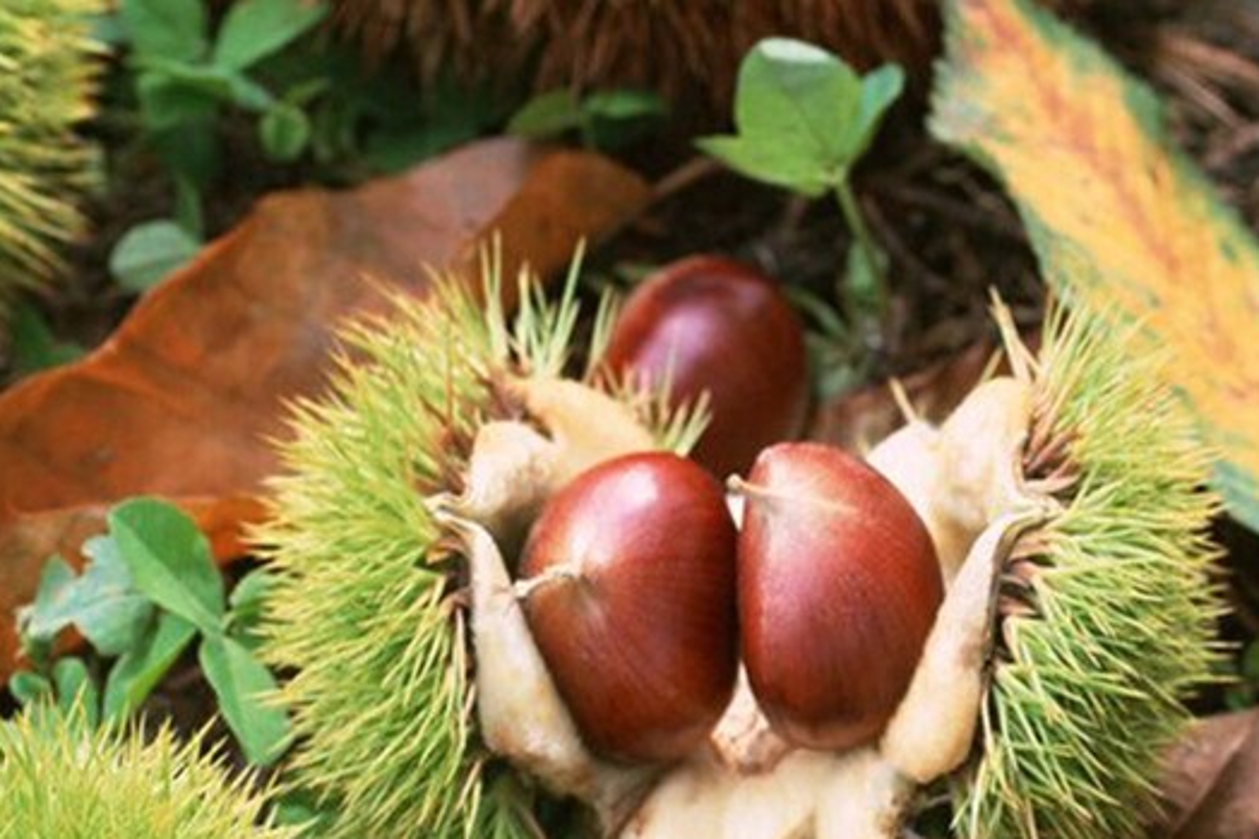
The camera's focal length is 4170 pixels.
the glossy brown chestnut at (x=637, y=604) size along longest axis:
31mm
